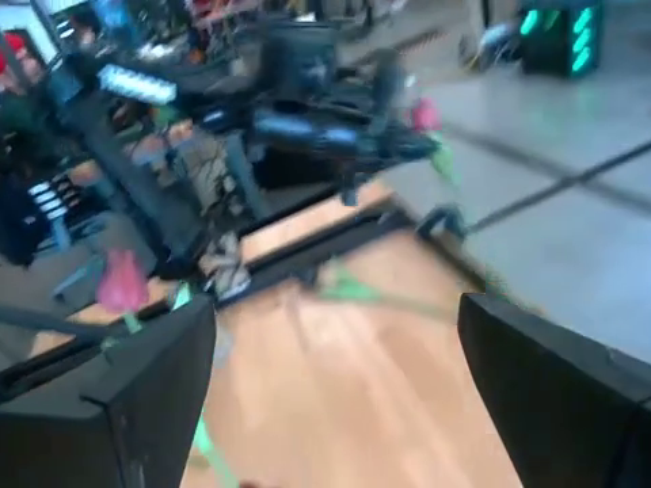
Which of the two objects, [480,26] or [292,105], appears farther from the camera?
[480,26]

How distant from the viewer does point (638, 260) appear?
1625 millimetres

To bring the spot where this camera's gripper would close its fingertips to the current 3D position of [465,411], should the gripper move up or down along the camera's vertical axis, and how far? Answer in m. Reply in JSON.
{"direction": "down", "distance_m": 0.154}

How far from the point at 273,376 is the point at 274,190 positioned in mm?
2420

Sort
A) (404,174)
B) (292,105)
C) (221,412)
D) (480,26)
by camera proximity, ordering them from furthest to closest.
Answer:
1. (480,26)
2. (404,174)
3. (221,412)
4. (292,105)

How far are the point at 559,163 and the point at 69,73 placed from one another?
7.559ft

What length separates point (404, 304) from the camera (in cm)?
61.2

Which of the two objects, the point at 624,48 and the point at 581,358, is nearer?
the point at 581,358

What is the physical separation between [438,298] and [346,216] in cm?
26.9

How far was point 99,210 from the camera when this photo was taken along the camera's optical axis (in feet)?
6.506

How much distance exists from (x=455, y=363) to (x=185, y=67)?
0.470m

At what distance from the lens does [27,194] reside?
1852 mm

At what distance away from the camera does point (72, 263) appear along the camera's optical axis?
9.114ft

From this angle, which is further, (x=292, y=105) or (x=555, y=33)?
(x=555, y=33)

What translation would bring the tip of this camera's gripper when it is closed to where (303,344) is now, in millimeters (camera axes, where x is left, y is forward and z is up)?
(33, 494, -121)

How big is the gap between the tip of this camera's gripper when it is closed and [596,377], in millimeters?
57

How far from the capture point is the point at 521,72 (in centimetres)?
339.5

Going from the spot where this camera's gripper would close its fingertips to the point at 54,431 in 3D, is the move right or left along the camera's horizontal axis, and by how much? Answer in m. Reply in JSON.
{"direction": "left", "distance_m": 0.030}

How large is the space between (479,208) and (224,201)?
1.357 meters

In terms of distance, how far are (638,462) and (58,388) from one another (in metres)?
0.079

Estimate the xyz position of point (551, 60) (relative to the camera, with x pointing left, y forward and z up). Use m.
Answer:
(-1.525, 3.076, 1.249)

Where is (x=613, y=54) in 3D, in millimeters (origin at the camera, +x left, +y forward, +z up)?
(-1986, 3168, 1310)

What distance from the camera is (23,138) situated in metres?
1.829

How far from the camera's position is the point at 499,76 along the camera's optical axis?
136.12 inches

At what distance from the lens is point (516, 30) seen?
137.27 inches

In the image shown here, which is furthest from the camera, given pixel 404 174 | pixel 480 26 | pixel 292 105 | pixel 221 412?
pixel 480 26

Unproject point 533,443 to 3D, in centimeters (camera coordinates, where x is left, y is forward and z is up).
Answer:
(-3.7, 8.1, -3.6)
